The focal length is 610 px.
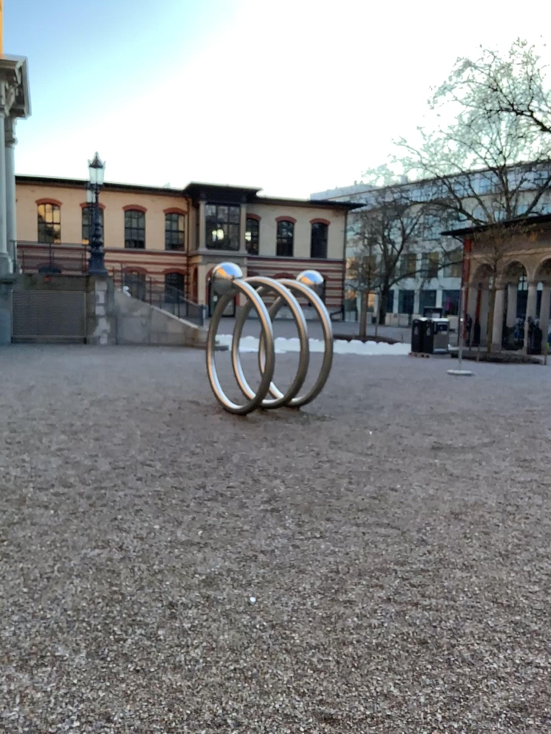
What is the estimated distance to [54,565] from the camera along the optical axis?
3627 millimetres

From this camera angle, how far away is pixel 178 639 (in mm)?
2879

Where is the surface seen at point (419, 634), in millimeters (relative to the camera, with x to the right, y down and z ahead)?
(711, 1351, 3016)

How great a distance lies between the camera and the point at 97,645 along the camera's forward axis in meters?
2.82

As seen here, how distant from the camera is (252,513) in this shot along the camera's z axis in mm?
4625

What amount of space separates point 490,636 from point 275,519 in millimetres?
1857

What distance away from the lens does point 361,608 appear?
10.7 ft

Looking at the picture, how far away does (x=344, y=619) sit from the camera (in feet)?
10.3

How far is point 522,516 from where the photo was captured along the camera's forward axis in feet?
15.6

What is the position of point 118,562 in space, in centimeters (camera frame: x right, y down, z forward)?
(-94, 122, 368)

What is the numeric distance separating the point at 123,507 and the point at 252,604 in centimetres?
171

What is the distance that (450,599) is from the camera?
11.1ft

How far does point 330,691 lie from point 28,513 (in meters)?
2.76

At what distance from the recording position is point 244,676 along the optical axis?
2627 millimetres

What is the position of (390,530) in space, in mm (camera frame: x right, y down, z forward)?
(832, 1232, 4406)
